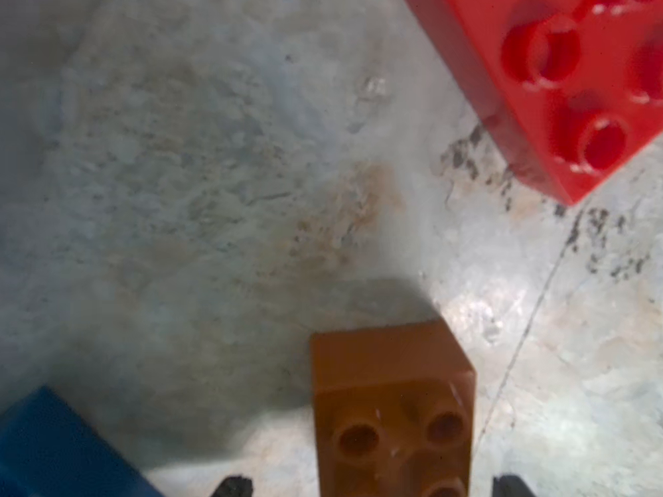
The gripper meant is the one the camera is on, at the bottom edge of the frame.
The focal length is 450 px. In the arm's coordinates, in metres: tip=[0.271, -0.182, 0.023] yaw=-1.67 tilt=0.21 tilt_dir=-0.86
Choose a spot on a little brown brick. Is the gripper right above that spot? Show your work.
Little brown brick: at (393, 425)
Where the gripper would land: (370, 491)
Offset right in the picture ~ 0.003 m
Offset up in the picture ~ 0.018 m
Picture right, in the arm's axes = (cos(yaw), sin(yaw)) = (cos(-1.67), sin(-1.67)) = (-0.099, -0.995)
Picture up, in the arm's axes = (-sin(yaw), cos(yaw)) = (0.995, -0.099)
Move = offset right * picture right + offset up * picture up = 0.003 * (-0.099, -0.995) + 0.018 * (0.995, -0.099) = (0.018, -0.005) m
Goal = tip + move = (0.271, -0.182) + (0.018, -0.005) = (0.289, -0.187) m
Distance to move = sqrt(0.018**2 + (-0.005)**2) = 0.019 m
Lined up (within 0.02 m)? 0.019 < 0.02, so yes
